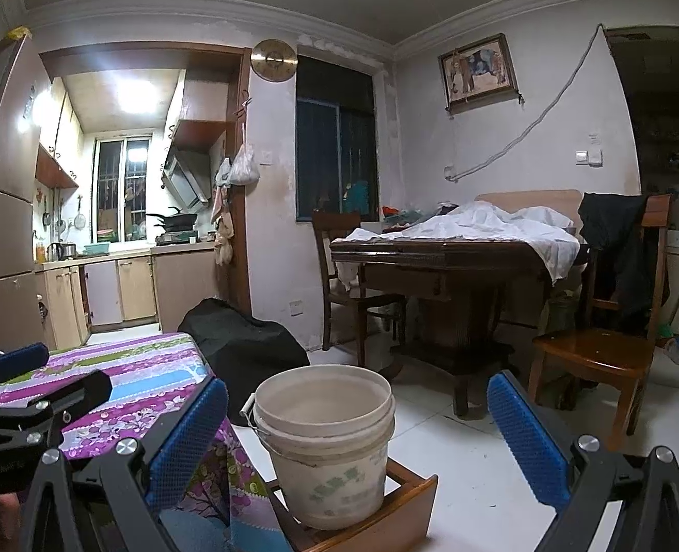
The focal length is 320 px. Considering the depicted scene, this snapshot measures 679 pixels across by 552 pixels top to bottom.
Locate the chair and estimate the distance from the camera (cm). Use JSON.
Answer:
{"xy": [599, 356], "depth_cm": 66.9}

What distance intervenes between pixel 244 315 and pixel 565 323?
5.660 feet

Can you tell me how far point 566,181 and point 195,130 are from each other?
97.79 inches

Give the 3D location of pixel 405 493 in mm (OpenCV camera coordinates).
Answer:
(128, 444, 528)

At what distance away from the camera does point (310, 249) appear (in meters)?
2.109

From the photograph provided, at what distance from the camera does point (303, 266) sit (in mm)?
2086

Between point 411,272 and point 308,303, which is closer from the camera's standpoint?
point 411,272

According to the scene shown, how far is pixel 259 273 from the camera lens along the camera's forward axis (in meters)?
1.902

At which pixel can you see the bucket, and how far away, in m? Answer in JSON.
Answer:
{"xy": [325, 444], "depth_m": 0.406}

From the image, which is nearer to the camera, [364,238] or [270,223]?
[364,238]

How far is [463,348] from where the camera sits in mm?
1329

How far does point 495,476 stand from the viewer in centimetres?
75.8

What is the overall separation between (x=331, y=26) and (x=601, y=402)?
9.777ft

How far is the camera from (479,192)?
76.29 inches

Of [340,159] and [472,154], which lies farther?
[340,159]

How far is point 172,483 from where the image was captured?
70mm

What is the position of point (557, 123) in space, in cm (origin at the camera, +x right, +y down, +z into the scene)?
(125.4, -91.5, 137.6)

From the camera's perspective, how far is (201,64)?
5.502ft

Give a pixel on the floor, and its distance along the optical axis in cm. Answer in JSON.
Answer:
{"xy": [486, 471], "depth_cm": 79.7}

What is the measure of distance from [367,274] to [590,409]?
46.87 inches

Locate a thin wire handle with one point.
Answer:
(258,426)
